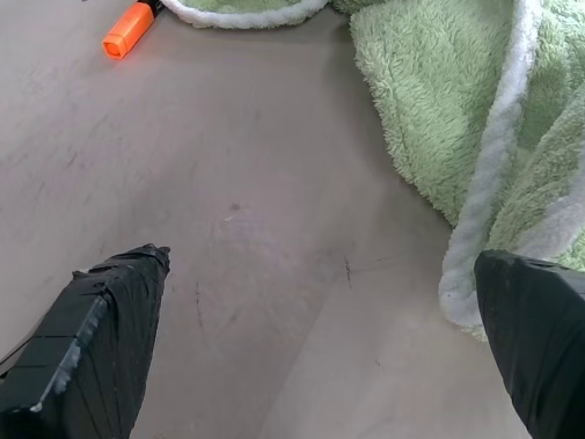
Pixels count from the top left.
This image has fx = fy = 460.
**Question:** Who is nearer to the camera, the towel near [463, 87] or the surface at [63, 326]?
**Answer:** The surface at [63, 326].

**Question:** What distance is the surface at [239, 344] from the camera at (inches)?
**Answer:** 5.0 inches.

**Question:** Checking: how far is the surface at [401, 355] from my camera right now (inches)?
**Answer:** 5.0 inches.

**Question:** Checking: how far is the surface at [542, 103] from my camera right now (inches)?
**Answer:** 6.2 inches.

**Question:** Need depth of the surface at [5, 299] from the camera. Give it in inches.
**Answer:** 5.2 inches.

